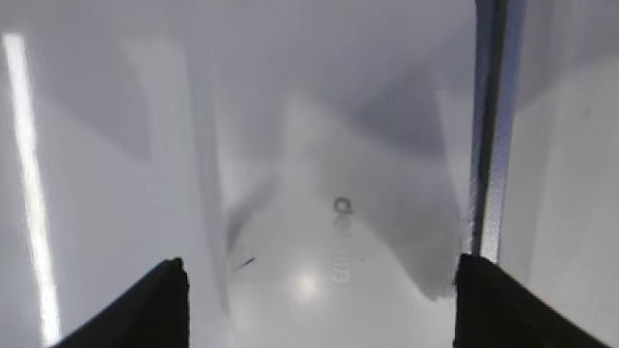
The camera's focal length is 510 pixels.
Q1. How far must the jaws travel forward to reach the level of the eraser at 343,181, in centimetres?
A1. 2.2 centimetres.

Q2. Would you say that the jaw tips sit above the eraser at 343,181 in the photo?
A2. No.

